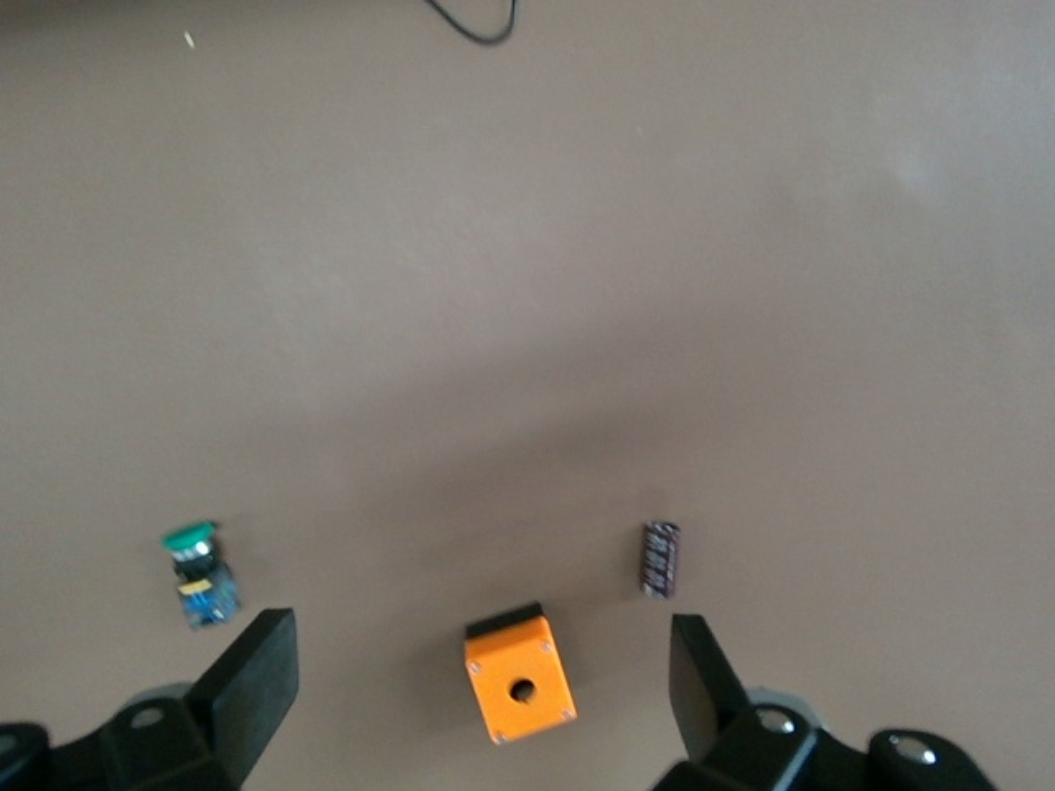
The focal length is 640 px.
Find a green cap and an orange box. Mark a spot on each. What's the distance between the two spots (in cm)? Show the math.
Green cap: pixel (182, 539), depth ≈ 49.3 cm
Orange box: pixel (518, 679), depth ≈ 52.3 cm
Offset in the image plane ≈ 28.8 cm
Depth offset = 52.3 - 49.3 = 3.0 cm
Distance = sqrt(offset in the image plane^2 + depth offset^2) = sqrt(28.8^2 + 3.0^2) = 29.0 cm
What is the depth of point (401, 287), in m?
0.517
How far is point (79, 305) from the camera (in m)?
0.488
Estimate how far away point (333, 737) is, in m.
0.567
